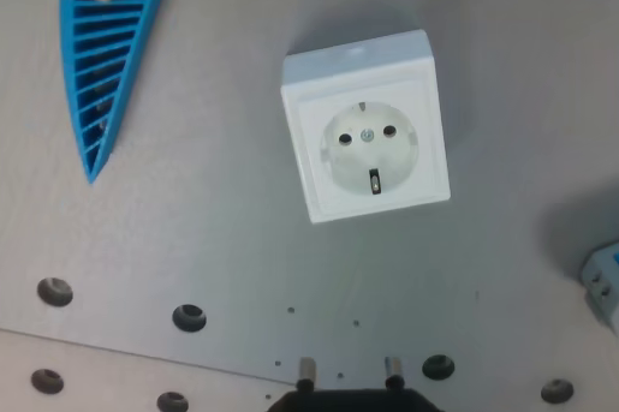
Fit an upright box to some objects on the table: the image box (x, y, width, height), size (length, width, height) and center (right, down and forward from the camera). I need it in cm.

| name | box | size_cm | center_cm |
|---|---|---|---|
| white power socket | [282, 30, 168, 192] | [6.3, 6.0, 4.9] | [2.5, -3.6, 31.7] |

